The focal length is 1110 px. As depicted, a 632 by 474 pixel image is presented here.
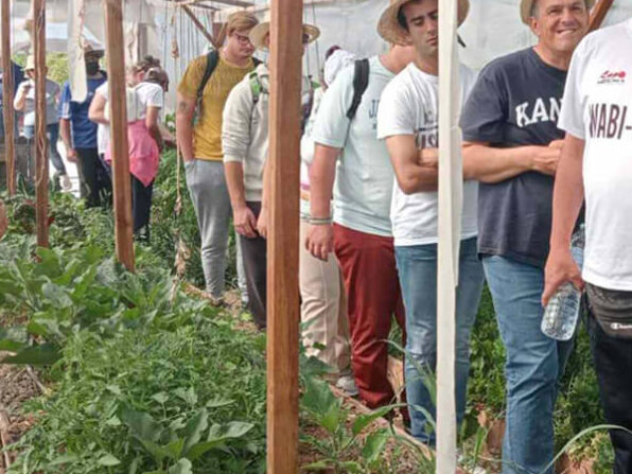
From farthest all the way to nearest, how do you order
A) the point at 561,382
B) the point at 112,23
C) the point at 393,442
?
1. the point at 112,23
2. the point at 561,382
3. the point at 393,442

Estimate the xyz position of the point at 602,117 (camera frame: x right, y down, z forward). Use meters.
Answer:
(0.82, -0.34, 3.12)

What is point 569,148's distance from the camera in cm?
338

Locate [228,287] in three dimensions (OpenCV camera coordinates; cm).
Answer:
(-67, 39, 850)

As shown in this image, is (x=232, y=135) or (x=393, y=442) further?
(x=232, y=135)

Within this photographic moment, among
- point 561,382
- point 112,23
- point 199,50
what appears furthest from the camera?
point 199,50

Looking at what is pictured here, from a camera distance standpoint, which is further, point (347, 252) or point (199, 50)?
point (199, 50)

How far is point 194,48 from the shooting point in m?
19.9

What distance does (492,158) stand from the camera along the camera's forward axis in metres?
3.71

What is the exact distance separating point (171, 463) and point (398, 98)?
164 cm

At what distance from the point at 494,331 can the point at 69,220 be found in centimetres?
534

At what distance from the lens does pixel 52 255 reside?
19.0ft

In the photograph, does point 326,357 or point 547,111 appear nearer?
point 547,111

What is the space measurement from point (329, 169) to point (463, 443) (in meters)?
1.35

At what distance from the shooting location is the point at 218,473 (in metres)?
3.42

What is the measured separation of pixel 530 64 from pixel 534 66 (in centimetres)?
2

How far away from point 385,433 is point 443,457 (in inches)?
24.7

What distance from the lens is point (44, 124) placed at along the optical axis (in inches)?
308

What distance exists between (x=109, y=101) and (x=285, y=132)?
9.87ft

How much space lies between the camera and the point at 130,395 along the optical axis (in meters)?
3.53

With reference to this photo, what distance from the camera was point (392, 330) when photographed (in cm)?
585

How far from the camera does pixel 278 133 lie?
2749 millimetres

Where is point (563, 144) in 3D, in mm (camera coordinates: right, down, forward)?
(777, -290, 3442)
